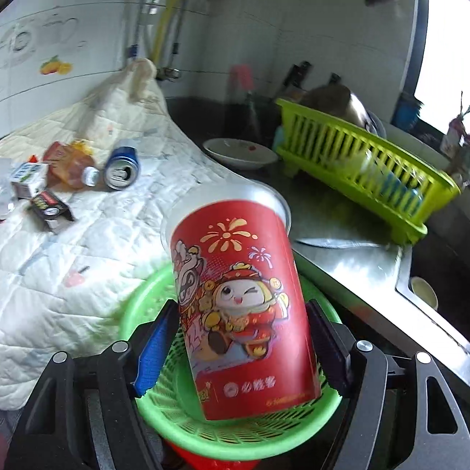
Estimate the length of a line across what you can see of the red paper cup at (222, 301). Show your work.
True size ≈ 5.7 cm
Edges: (179, 309), (300, 287)
Size in the image = sqrt((300 - 179)^2 + (309 - 287)^2) = 123 px
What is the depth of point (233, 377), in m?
0.071
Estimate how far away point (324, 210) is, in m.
0.420
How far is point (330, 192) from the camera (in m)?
0.497
